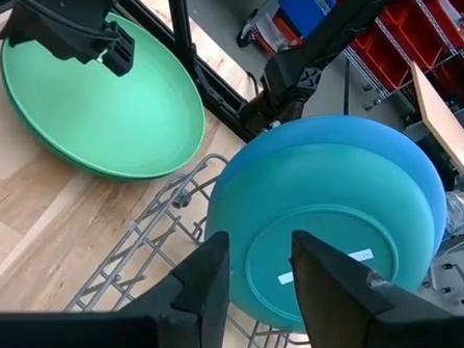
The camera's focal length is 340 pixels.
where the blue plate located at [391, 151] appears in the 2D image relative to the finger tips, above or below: above
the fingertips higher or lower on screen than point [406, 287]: higher
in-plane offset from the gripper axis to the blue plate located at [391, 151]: right 13.4 centimeters, then down 2.2 centimeters
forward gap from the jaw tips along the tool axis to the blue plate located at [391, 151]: 19.1 centimeters
